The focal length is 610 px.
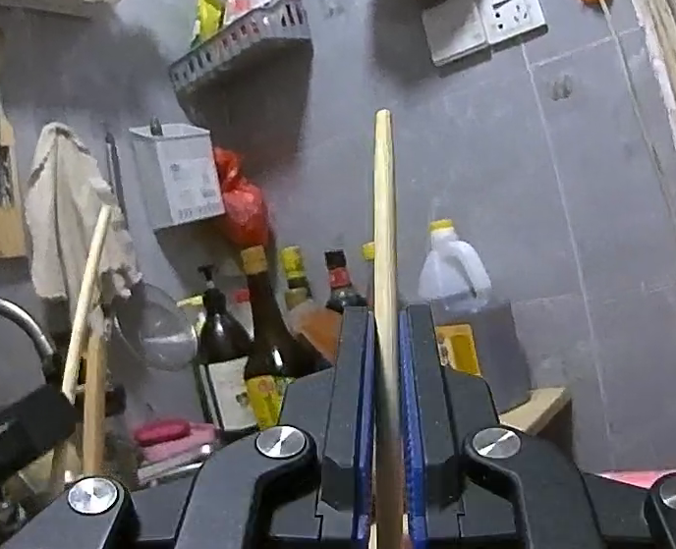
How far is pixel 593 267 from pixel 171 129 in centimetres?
65.8

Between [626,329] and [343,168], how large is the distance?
1.599 ft

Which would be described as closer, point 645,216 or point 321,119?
point 645,216

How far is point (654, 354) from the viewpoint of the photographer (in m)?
0.673

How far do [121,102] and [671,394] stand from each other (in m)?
0.928

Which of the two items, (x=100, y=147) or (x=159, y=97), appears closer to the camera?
(x=100, y=147)

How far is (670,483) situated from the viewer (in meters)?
0.070

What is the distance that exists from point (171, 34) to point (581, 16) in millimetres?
723

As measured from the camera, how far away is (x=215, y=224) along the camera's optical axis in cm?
101.8

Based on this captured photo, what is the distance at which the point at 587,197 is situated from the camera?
27.54 inches

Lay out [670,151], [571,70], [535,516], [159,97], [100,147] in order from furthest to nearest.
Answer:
[159,97]
[100,147]
[571,70]
[670,151]
[535,516]

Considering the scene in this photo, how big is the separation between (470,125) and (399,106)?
0.390 feet

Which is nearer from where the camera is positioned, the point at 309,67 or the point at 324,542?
the point at 324,542

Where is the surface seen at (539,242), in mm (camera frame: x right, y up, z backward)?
(258, 37, -748)

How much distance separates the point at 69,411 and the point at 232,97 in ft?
3.194

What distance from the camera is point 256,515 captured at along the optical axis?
2.87 inches

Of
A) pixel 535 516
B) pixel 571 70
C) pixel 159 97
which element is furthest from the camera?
pixel 159 97

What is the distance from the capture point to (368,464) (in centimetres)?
8.6

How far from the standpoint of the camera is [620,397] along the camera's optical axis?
70.7cm

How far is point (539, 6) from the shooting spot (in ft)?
2.252

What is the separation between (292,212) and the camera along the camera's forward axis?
1016 mm

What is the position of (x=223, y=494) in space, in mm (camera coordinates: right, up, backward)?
(-15, -30, -76)

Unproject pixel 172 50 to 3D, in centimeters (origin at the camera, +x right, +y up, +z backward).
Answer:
(-30.7, 39.7, -101.8)
